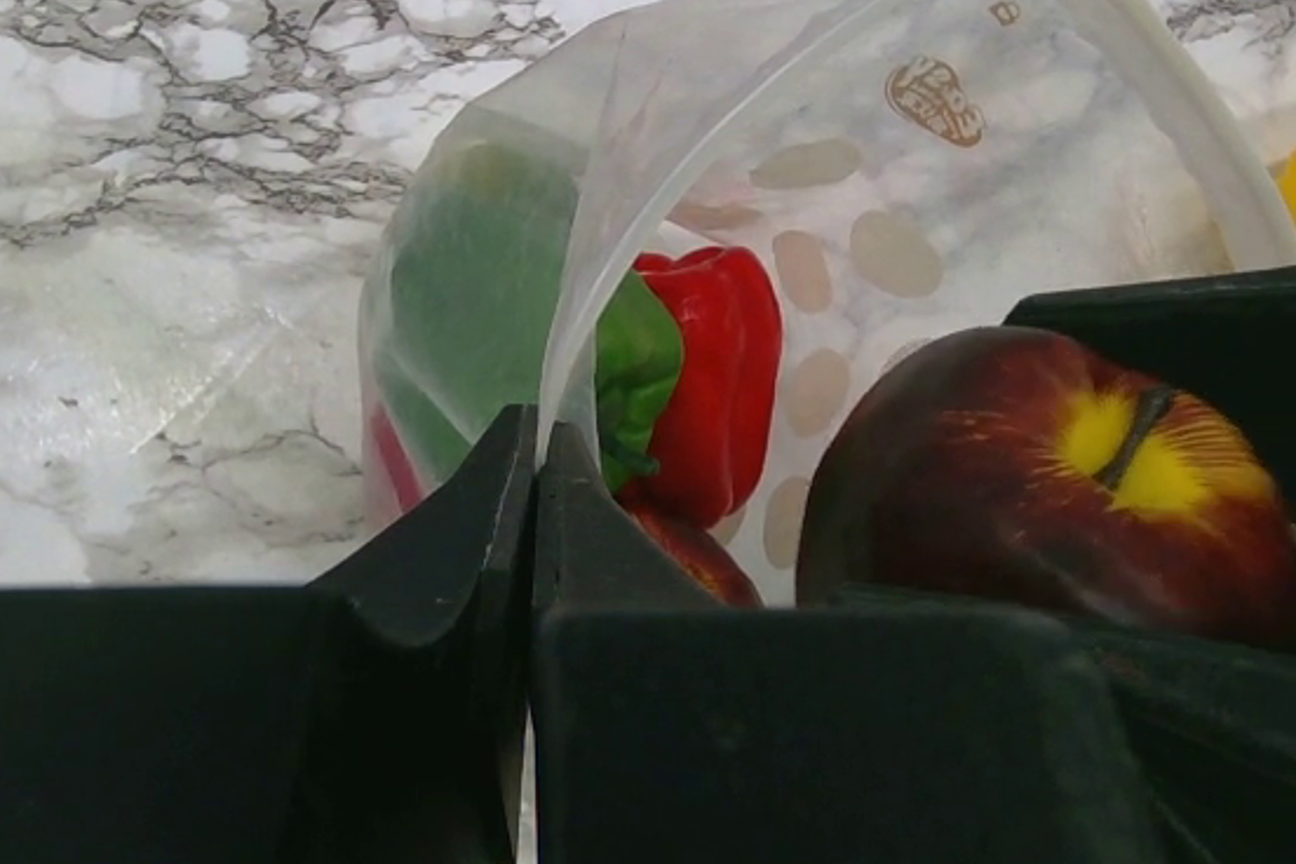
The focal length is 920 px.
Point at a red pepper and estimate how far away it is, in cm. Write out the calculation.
Pixel: (712, 433)
Edges: (694, 524), (711, 247)
Apparent span = √((711 - 694)² + (524 - 247)²) = 278 px
Actual span ≈ 8.6 cm
Distance from the camera = focal length · actual span / apparent span = 920 · 8.6 / 278 = 28.5 cm
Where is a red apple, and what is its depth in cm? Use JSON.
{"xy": [1024, 470], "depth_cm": 12.8}
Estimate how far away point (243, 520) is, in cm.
33.0
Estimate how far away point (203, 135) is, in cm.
34.4
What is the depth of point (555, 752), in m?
0.030
